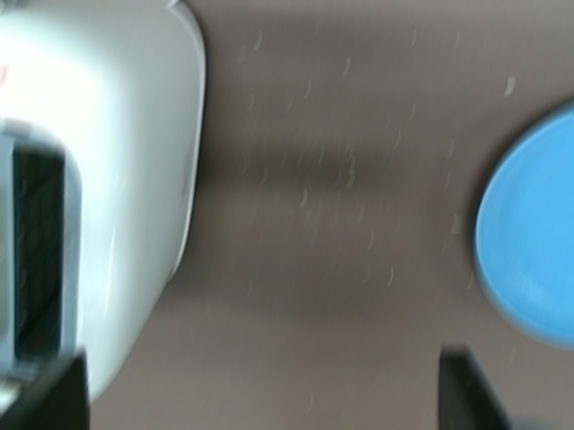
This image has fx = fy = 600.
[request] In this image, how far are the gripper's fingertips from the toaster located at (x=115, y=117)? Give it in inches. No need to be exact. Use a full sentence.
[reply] The toaster located at (x=115, y=117) lies roughly 6 in from the fingertips.
